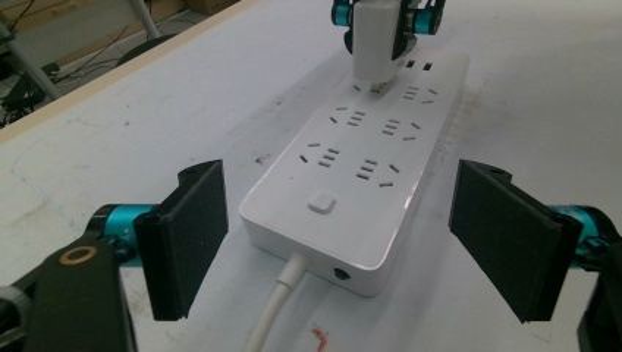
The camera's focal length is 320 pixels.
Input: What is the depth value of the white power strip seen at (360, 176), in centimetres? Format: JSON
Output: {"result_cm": 19}
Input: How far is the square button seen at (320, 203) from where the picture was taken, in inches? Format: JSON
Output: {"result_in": 7}
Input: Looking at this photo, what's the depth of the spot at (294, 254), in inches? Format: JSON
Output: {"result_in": 7}
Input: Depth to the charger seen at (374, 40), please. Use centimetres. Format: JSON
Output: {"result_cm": 20}
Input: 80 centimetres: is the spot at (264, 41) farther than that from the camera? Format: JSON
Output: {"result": false}
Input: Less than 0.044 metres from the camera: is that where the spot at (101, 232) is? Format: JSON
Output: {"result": false}
